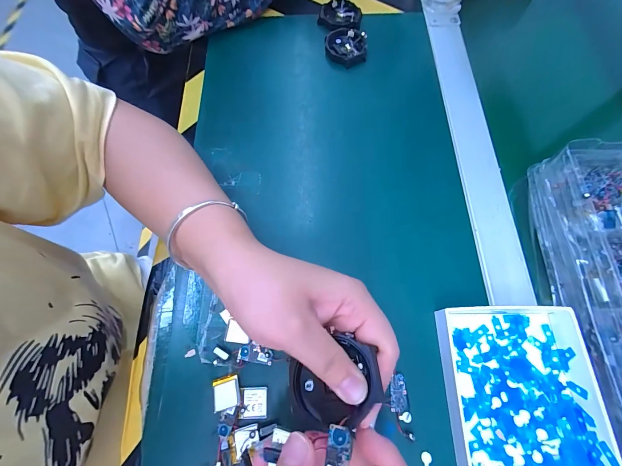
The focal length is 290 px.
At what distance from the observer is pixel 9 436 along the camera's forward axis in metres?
0.189

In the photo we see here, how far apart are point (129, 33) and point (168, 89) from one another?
7.50 inches

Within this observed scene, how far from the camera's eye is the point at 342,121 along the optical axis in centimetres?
32.3

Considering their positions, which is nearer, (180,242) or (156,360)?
(180,242)

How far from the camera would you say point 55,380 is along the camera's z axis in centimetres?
21.9

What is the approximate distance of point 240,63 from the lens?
1.211ft

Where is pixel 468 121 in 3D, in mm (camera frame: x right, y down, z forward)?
(181, -129, 334)

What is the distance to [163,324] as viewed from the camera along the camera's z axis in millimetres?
253

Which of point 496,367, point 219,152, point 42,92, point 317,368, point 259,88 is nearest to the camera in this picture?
point 317,368

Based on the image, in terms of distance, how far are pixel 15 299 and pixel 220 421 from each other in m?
0.169

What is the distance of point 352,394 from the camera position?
15.2cm

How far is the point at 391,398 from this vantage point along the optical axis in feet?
0.755

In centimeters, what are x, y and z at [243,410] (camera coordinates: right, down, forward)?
(-5.2, 13.7, 22.3)

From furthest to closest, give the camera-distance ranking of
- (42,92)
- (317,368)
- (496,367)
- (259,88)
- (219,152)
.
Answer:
(259,88) → (219,152) → (496,367) → (42,92) → (317,368)

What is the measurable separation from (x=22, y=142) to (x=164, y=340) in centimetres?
17.4

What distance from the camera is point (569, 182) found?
0.252 metres

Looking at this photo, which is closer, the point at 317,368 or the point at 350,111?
the point at 317,368

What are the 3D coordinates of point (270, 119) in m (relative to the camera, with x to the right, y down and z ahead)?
(-0.046, -0.131, 0.334)

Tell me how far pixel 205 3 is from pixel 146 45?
0.289 ft

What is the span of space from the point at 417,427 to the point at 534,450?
0.082 m

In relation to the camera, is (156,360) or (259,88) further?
(259,88)

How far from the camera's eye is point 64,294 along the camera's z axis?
240 mm

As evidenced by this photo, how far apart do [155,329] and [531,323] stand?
0.321 metres
